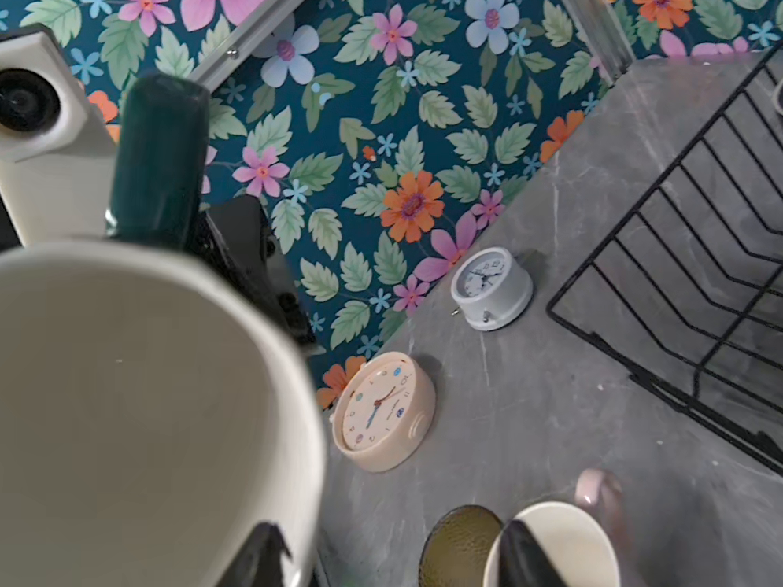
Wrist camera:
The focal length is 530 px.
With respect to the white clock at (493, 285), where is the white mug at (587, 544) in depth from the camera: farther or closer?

Closer

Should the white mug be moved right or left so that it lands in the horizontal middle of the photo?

Left

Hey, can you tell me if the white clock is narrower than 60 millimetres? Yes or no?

No

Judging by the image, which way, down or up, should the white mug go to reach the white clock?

Up

